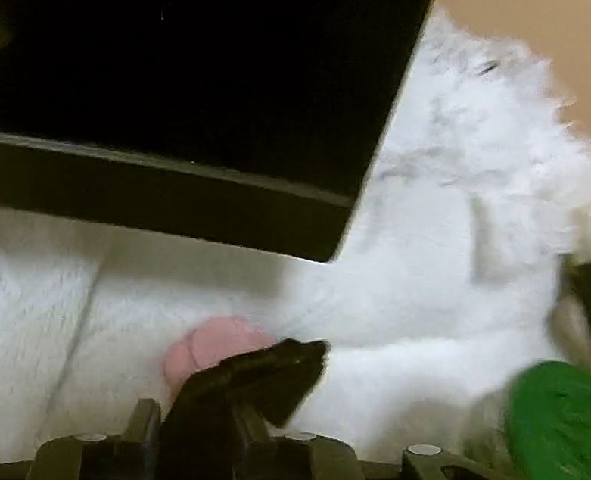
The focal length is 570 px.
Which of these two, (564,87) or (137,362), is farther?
(564,87)

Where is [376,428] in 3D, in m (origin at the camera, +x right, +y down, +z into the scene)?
(0.034, 0.073, 0.214)

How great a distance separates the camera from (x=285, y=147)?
12.4cm

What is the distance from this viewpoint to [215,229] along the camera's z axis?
132mm

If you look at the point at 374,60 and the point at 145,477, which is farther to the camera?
the point at 374,60

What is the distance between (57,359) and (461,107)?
0.623 ft

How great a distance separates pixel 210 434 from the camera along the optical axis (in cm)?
12.1

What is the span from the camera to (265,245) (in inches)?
5.38

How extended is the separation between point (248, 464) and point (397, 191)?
0.500ft

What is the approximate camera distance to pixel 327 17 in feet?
0.358

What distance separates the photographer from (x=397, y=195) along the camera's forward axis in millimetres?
227

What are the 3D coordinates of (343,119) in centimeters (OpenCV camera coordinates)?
(1.1, -2.7, 12.3)

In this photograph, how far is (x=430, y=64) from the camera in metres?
0.230

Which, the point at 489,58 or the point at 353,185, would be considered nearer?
the point at 353,185

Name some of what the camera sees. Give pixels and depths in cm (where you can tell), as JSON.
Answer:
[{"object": "small pink flower", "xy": [219, 346]}, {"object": "black strap", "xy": [203, 442], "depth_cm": 12.0}, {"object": "green lid", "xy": [582, 450], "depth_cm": 12.6}, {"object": "dark monitor", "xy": [41, 1], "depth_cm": 9.4}]

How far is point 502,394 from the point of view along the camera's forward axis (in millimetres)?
132

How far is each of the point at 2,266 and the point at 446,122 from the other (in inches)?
7.18

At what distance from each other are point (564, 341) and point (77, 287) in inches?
10.54
